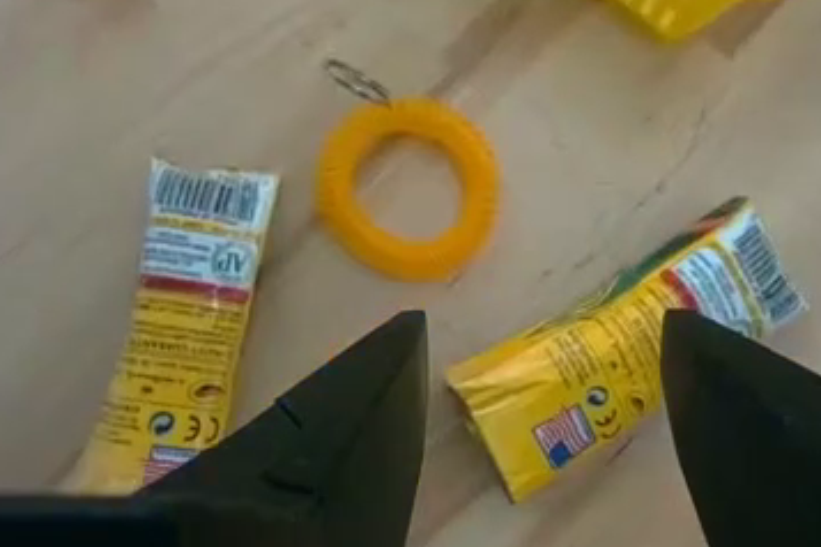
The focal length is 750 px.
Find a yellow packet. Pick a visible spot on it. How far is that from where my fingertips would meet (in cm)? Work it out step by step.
Where the fingertips would meet: pixel (551, 337), depth ≈ 11.0 cm
Yellow packet: pixel (626, 350), depth ≈ 18.3 cm
Forward = object depth − fingertip depth = 18.3 − 11.0 = 7.3 cm
Right of the fingertips ≈ 2.5 cm
Down from the fingertips ≈ 1.6 cm
Total distance = √(forward² + right² + down²) = √(7.3² + 2.5² + 1.6²) = 7.9 cm
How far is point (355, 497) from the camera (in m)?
0.065
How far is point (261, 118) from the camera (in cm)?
21.4
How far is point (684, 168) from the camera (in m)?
0.222
